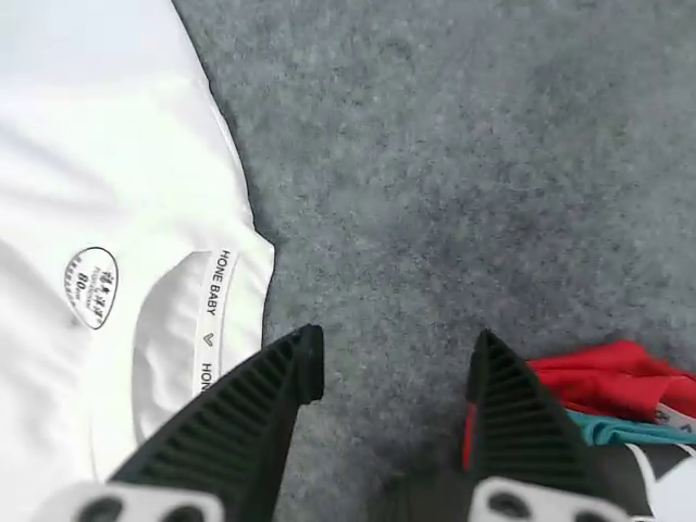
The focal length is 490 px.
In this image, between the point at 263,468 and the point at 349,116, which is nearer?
the point at 263,468

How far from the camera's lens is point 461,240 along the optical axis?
0.218 m

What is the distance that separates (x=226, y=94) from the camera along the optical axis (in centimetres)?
19.9

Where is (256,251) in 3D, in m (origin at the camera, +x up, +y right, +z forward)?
(0.004, -0.043, 0.204)

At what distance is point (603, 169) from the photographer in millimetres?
229

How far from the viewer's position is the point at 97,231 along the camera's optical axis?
19.3cm

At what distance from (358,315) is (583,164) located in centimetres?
12.5

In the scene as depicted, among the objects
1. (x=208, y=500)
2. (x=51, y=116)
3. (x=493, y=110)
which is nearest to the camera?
(x=208, y=500)

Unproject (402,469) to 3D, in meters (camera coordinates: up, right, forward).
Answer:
(-0.092, 0.020, 0.217)

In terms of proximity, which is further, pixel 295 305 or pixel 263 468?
pixel 295 305

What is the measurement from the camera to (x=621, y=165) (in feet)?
0.755

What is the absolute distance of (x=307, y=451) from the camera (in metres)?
0.211

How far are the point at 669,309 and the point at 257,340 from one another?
0.196 metres

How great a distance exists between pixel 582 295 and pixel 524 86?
0.099 m

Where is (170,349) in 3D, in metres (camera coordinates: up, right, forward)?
(-0.036, -0.076, 0.199)

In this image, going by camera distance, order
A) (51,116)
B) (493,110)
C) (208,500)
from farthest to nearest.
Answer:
(493,110), (51,116), (208,500)

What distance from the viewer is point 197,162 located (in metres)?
0.198

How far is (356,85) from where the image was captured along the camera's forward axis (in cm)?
20.8

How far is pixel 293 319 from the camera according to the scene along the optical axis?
20.7cm

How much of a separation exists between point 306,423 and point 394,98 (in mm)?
144

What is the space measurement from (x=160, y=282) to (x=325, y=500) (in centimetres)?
11.6

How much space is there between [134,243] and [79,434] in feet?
0.258

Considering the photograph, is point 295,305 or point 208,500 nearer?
point 208,500
